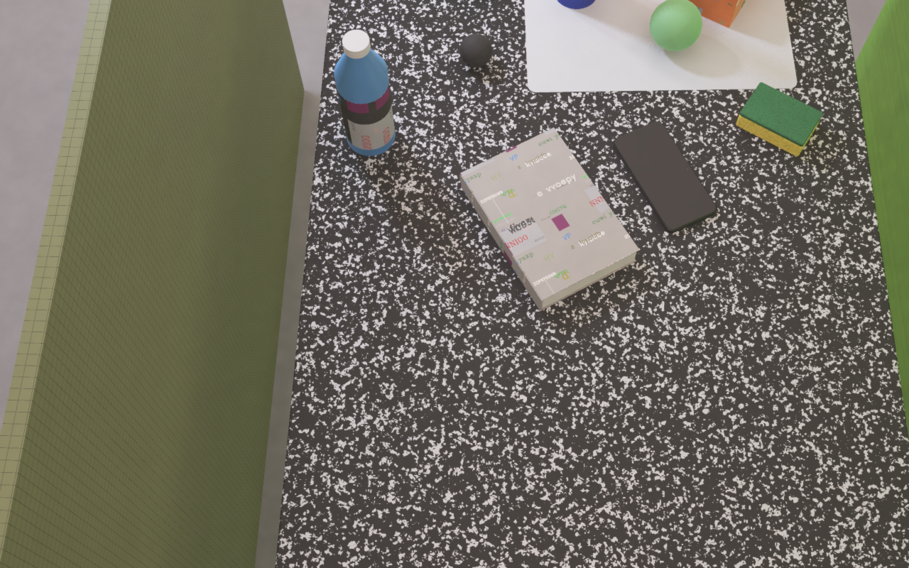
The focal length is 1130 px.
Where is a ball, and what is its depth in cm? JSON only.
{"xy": [476, 50], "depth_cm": 143.5}
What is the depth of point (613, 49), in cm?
147.8
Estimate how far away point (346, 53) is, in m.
1.259
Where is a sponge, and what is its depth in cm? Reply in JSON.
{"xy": [779, 118], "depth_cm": 139.4}
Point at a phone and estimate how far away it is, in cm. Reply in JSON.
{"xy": [664, 177], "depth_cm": 138.7}
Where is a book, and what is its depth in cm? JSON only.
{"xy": [548, 219], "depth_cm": 134.0}
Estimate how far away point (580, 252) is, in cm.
132.1
